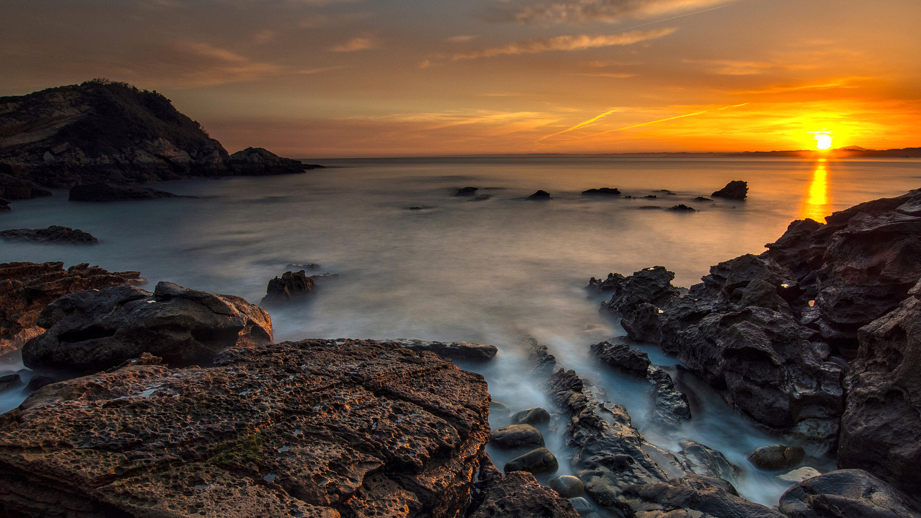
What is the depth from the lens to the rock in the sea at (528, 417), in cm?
428.5
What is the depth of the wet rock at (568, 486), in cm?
322.5
